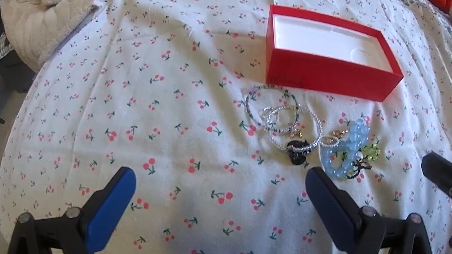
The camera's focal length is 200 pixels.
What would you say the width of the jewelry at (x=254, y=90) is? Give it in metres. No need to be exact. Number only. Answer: 0.06
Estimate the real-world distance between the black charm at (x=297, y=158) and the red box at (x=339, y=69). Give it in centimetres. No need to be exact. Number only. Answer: 11
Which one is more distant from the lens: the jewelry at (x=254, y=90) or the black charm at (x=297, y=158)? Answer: jewelry
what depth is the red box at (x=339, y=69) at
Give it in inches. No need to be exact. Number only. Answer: 7
